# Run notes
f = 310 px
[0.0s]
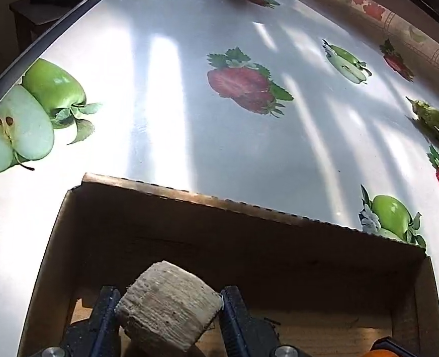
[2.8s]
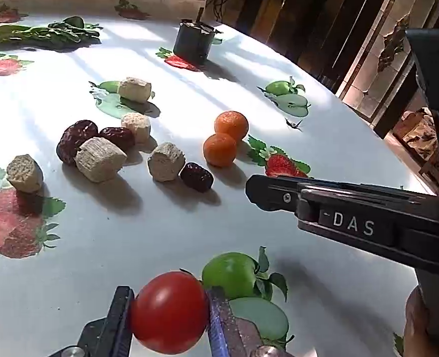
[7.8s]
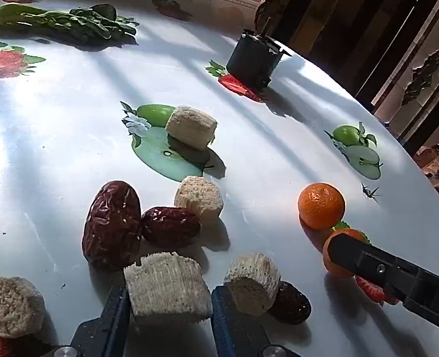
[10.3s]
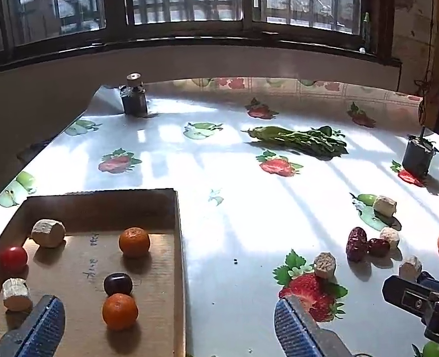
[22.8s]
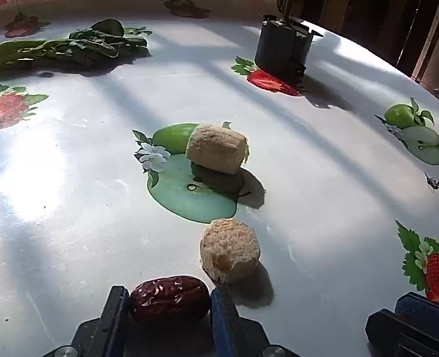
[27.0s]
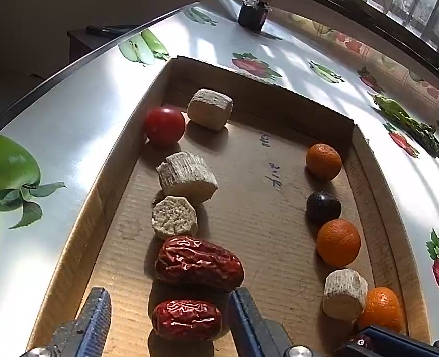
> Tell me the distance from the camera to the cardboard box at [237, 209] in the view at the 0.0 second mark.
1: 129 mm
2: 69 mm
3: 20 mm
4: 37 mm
1: 129 mm
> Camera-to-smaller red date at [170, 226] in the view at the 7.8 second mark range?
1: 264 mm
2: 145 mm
2: 145 mm
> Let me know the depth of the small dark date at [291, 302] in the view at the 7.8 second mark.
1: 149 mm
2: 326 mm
1: 149 mm
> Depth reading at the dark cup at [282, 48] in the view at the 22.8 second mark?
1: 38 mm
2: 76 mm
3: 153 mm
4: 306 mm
4: 306 mm
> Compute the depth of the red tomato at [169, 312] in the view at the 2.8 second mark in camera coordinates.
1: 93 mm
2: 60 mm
1: 93 mm
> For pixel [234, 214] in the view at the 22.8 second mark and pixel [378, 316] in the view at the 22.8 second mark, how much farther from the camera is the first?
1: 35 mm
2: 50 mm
2: 50 mm
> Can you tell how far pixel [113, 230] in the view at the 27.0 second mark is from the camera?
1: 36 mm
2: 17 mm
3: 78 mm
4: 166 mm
4: 166 mm
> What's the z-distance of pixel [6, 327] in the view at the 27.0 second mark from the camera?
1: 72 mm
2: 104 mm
2: 104 mm
